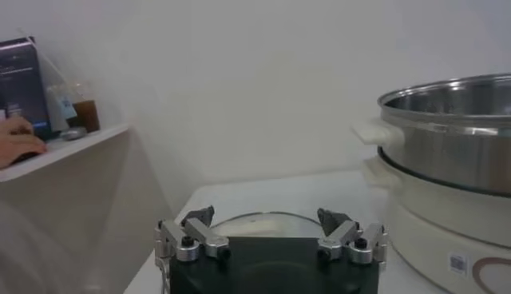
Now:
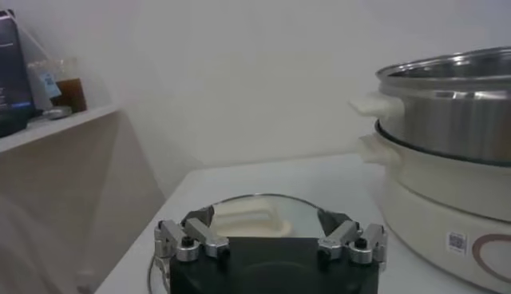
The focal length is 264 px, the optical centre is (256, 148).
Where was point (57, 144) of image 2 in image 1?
[70, 161]
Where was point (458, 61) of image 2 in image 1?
[454, 87]
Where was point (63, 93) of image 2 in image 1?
[78, 114]
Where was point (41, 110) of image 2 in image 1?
[58, 131]
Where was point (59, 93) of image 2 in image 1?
[75, 114]
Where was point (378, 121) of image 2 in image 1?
[380, 146]
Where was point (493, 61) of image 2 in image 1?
[488, 87]
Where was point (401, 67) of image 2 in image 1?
[400, 93]
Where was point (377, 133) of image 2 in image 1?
[379, 157]
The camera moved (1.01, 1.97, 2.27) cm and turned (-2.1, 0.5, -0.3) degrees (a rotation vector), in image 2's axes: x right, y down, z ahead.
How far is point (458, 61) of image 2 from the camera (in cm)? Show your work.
Match in image 1: (454, 87)
Lens distortion: small
Corrected for the turn = (454, 87) rotated by (2.1, -0.5, 0.3) degrees = (453, 78)
Disparity in y = 78 - 61 = 17 px
Pixels from centre = 78 - 148 = -70 px
Depth = (focal length * move down - pixels from centre * move ahead) / disparity = (264 * 1.97 - (-70) * 2.27) / 17 = (520.08 - (-158.9)) / 17 = 678.98 / 17 = 39.9 cm
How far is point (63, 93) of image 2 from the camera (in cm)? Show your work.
Match in image 1: (78, 114)
Lens distortion: small
Corrected for the turn = (78, 114) rotated by (2.1, -0.5, 0.3) degrees = (74, 103)
Disparity in x = 74 - 63 = 11 px
Pixels from centre = 74 - 256 = -182 px
Depth = (focal length * move right - pixels from centre * move ahead) / disparity = (264 * 1.01 - (-182) * 2.27) / 11 = (266.64 - (-413.14)) / 11 = 679.78 / 11 = 61.8 cm
